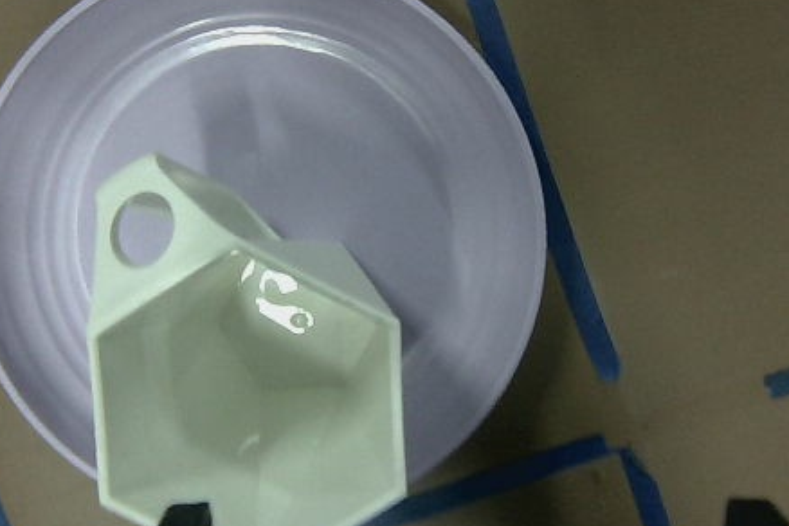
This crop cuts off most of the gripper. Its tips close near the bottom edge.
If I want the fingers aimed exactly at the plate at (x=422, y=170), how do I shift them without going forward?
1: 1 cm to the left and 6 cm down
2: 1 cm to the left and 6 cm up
2
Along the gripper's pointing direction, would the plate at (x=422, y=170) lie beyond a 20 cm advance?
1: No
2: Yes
1
